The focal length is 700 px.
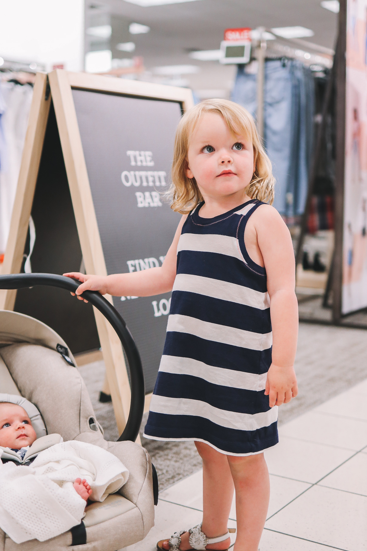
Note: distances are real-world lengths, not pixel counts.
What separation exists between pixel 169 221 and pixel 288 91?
2.87 m

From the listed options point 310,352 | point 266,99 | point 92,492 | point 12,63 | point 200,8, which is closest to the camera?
point 92,492

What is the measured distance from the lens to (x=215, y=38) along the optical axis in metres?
13.1

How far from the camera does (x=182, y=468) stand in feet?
7.68

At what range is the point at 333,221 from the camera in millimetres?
5126

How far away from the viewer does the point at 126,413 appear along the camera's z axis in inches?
85.9

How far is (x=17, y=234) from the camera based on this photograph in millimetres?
2313

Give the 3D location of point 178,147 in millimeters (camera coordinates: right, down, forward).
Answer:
(-12, -308, 1661)

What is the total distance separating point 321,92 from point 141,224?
3.58 metres

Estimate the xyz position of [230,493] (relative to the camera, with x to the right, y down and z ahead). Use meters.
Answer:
(0.12, 0.55, 1.78)

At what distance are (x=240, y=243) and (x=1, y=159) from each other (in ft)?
17.1

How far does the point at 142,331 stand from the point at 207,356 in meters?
0.85

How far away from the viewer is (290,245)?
1532mm

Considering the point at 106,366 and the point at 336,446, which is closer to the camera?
the point at 106,366

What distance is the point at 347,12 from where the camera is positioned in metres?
4.12

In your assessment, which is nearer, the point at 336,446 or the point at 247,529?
the point at 247,529

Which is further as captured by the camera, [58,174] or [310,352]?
[310,352]

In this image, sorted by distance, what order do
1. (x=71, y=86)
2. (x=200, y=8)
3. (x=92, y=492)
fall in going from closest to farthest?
(x=92, y=492) < (x=71, y=86) < (x=200, y=8)

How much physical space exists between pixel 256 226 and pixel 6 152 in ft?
17.1

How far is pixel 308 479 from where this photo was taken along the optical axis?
2.26m

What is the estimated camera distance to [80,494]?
153 centimetres

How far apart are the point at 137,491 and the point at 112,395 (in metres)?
0.57

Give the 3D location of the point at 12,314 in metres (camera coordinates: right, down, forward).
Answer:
(-0.48, 0.11, 1.98)
